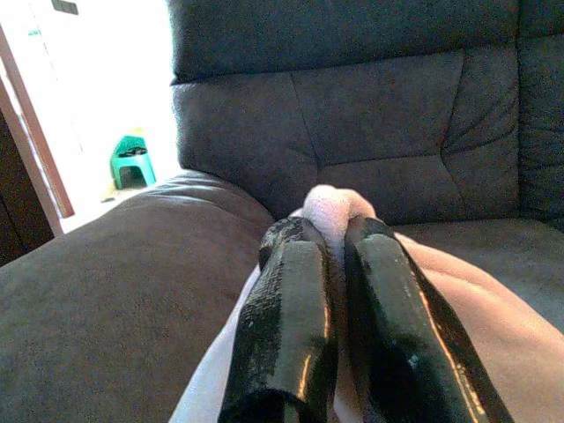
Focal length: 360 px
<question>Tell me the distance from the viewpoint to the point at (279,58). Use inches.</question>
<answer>From the lens, the point at (279,58) is about 26.8 in away.</answer>
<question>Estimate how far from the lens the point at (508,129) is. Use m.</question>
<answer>The distance from the camera to the point at (508,129) is 0.647 m.</answer>
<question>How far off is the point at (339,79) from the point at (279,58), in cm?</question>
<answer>Measured in 3D, the distance from the point at (279,58) to the point at (339,79) is 12.3 cm.</answer>
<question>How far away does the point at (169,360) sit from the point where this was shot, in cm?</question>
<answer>The range from the camera to the point at (169,360) is 30.5 cm.</answer>
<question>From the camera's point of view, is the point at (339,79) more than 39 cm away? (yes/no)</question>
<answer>yes</answer>
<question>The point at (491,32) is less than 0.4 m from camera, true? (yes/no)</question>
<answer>no</answer>
